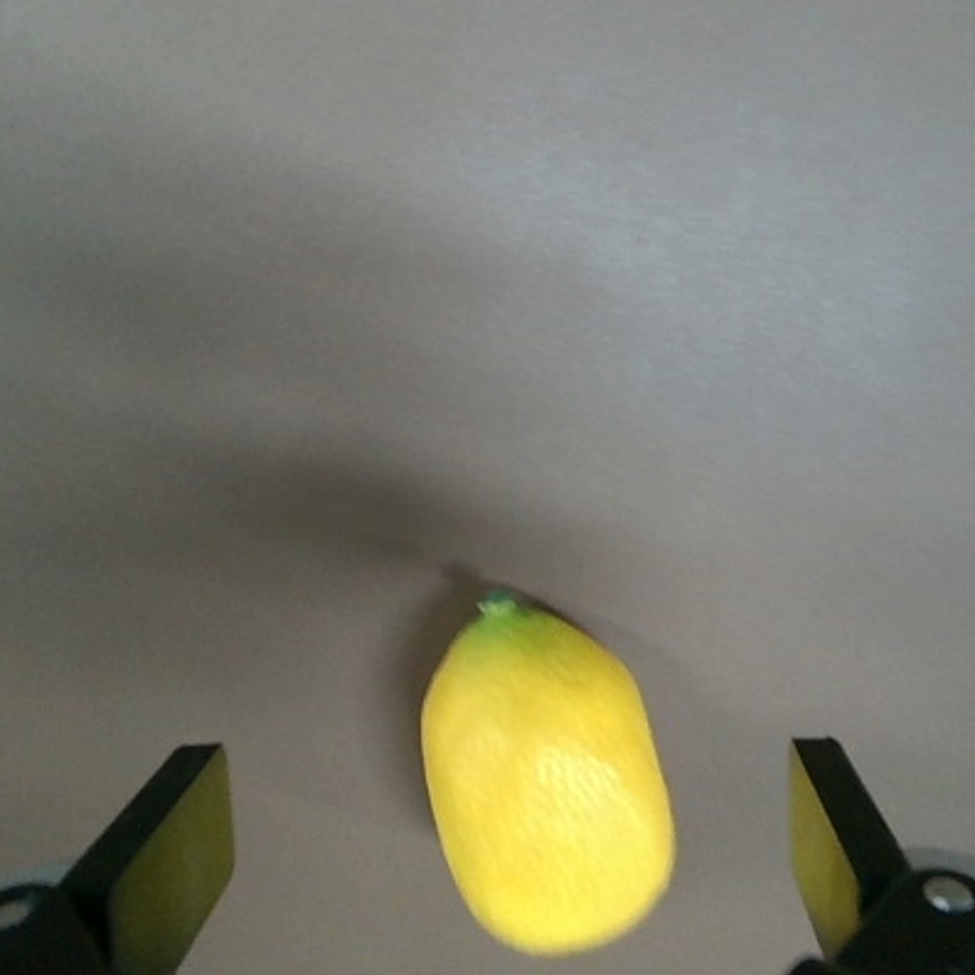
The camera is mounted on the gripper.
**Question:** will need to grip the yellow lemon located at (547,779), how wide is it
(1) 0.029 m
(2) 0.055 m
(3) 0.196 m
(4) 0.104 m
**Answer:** 2

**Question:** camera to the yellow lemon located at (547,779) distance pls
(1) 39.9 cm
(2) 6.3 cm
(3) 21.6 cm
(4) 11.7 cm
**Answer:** 3

